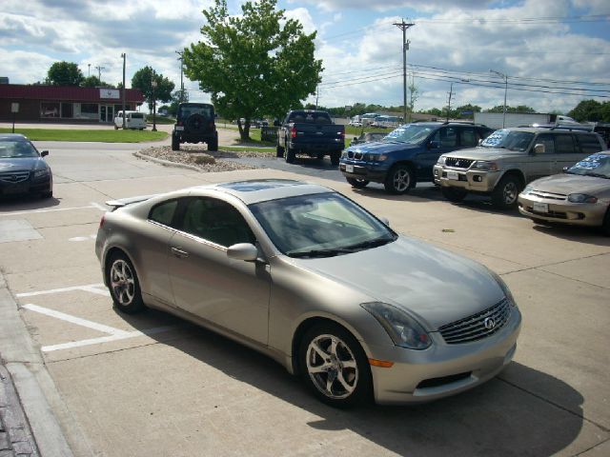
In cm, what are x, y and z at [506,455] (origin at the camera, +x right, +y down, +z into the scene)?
(120, 135, 368)

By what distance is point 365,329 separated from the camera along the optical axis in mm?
3947

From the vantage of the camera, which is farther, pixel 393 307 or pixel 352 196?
pixel 352 196

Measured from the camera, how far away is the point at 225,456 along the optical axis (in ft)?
11.9

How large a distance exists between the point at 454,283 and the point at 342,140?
1768 centimetres

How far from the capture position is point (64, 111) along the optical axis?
77.8 metres

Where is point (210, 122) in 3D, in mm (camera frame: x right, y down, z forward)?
(-3962, -4440, 25891)

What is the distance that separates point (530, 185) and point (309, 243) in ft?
25.1

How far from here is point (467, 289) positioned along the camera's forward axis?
445 centimetres

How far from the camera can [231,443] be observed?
3.78m

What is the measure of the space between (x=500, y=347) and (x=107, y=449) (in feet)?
8.65

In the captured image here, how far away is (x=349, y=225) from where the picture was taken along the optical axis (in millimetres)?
5422

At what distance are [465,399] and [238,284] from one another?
1.86 meters

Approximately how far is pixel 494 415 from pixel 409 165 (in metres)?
11.3

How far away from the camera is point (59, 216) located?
11.8m

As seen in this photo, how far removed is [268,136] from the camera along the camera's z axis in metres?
45.0

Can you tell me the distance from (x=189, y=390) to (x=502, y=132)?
38.6 ft

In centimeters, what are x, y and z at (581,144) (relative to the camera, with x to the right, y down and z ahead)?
(628, -191, 1405)

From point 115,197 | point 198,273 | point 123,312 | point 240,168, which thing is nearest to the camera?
point 198,273

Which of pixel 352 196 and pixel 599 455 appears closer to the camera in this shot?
pixel 599 455

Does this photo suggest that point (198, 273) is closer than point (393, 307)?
No

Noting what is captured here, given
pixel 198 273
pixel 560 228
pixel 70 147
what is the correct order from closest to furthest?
pixel 198 273
pixel 560 228
pixel 70 147

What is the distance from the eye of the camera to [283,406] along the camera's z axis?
428 centimetres
